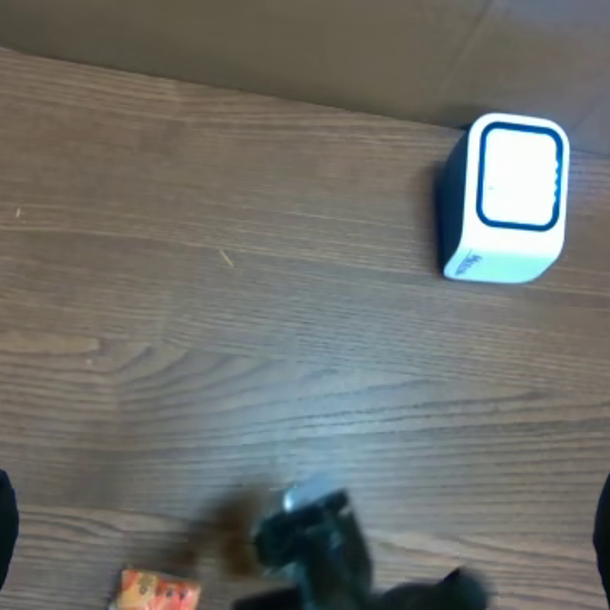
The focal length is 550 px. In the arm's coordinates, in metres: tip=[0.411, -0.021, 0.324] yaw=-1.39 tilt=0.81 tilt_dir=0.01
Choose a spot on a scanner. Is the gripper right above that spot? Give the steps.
Scanner: pixel (512, 197)
Spot straight below the gripper: (217, 502)
Gap right in the picture ≈ 0.221 m
Gap up in the picture ≈ 0.233 m
Picture right, in the arm's axes = (cos(yaw), sin(yaw)) = (cos(-1.39), sin(-1.39)) = (0.180, -0.984)
Picture up, in the arm's axes = (-sin(yaw), cos(yaw)) = (0.984, 0.180)
Move = gap right × picture right + gap up × picture up = 0.221 × (0.180, -0.984) + 0.233 × (0.984, 0.180) = (0.269, -0.176) m
Goal = tip + move = (0.411, -0.021) + (0.269, -0.176) = (0.680, -0.197) m
Distance to move = √(0.269² + (-0.176)²) = 0.321 m
Lined up (within 0.02 m)? 0.321 ≥ 0.02, so no
